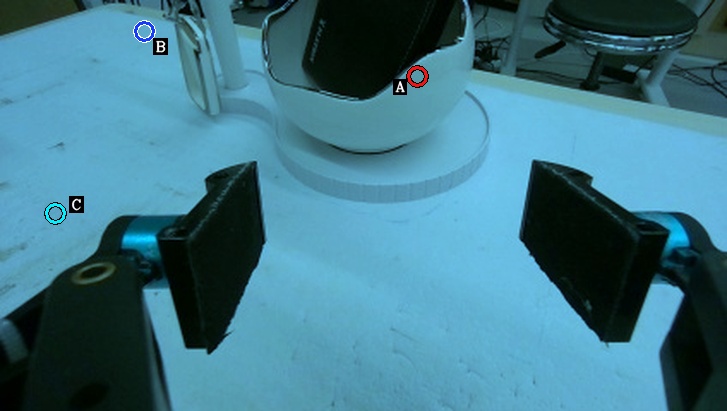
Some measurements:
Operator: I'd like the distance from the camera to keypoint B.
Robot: 0.483 m
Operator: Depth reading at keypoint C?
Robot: 0.241 m
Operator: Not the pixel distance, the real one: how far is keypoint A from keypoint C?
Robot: 0.245 m
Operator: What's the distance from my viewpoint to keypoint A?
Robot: 0.193 m
